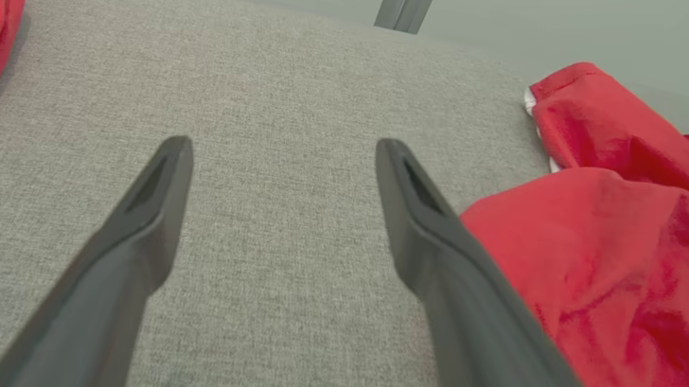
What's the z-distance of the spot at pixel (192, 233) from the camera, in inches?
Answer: around 7.7 in
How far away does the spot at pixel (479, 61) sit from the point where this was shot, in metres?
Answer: around 0.415 m
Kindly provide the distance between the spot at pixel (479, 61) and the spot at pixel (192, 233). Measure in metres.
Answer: around 0.317 m
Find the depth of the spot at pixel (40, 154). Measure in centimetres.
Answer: around 19.5 cm
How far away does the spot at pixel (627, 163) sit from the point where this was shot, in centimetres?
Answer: around 28.6 cm
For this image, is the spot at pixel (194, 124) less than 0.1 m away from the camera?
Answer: no
